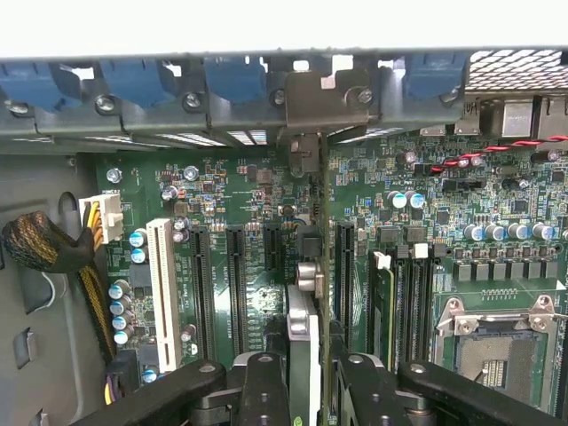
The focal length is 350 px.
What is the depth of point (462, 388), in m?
0.089
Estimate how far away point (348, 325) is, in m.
0.205
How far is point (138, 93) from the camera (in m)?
0.072
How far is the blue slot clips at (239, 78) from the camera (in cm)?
7.0
